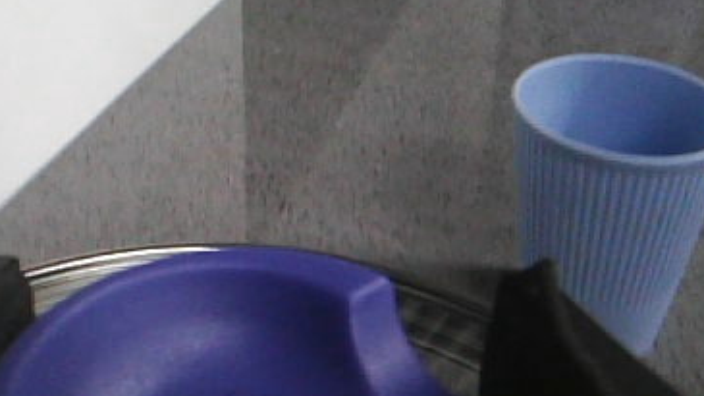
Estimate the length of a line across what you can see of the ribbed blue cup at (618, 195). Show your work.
True size: about 7.2 cm
Edge pixels: (517, 154), (701, 229)
Apparent size = sqrt((701 - 517)^2 + (229 - 154)^2) = 199 px
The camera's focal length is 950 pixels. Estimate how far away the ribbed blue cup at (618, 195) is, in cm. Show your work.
Distance = focal length * true size / apparent size = 950 * 7.2 / 199 = 34.4 cm
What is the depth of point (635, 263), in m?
0.36
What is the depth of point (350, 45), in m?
0.65
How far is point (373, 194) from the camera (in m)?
0.50
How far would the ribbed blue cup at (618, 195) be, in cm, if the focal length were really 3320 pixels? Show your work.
Distance = focal length * true size / apparent size = 3320 * 7.2 / 199 = 120.1 cm
